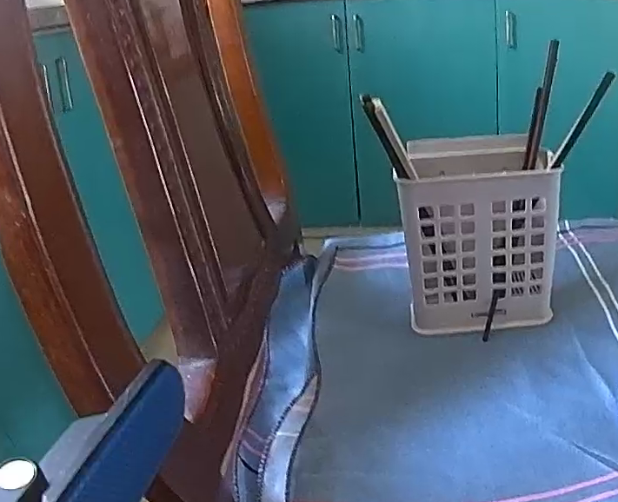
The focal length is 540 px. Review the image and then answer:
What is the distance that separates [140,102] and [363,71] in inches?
49.28

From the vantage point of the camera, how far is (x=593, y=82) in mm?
1311

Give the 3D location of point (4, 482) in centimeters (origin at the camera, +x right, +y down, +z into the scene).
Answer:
(-5.4, 4.0, 7.5)

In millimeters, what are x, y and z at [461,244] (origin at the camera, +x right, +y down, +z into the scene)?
(131, -5, 448)

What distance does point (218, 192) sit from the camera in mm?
410

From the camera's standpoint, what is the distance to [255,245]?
0.471m

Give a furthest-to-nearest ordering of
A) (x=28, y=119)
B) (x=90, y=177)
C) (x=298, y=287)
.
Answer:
1. (x=90, y=177)
2. (x=298, y=287)
3. (x=28, y=119)

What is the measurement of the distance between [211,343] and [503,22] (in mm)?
1323

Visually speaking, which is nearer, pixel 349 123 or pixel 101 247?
pixel 101 247

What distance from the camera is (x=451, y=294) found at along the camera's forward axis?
472 millimetres

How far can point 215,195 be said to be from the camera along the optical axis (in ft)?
1.313

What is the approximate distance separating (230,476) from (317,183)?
4.477ft

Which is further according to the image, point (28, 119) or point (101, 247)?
point (101, 247)

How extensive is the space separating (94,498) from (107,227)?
107.8 cm

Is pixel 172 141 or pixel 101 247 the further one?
pixel 101 247

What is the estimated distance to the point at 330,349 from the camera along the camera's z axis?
0.477 metres

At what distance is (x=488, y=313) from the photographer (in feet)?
1.558

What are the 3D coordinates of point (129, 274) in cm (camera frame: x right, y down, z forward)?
(-41.0, 5.7, 116.6)

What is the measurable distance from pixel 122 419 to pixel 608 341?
44.3 cm

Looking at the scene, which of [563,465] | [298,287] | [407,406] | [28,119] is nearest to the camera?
[28,119]

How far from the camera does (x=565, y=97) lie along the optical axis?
135.3cm

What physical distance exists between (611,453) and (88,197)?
989mm

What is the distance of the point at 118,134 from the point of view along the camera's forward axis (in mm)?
305
